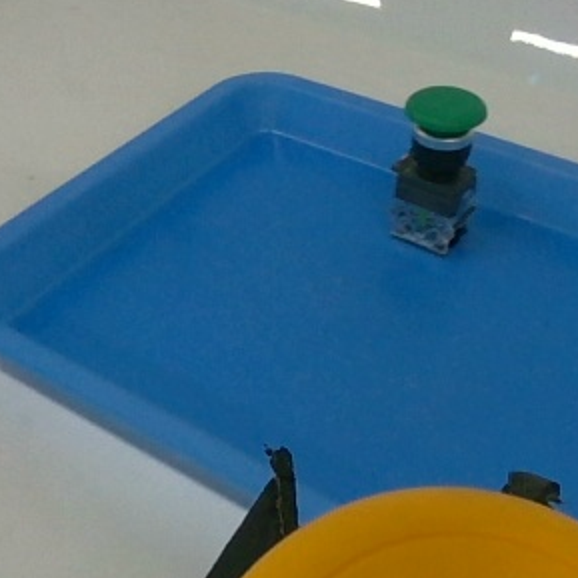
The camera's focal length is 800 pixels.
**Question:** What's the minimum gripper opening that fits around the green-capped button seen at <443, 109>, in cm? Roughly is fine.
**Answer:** 4

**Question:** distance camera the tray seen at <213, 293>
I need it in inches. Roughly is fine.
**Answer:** 15

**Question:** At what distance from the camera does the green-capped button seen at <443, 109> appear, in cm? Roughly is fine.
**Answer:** 37

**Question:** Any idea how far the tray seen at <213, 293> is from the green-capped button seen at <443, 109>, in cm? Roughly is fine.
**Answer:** 14

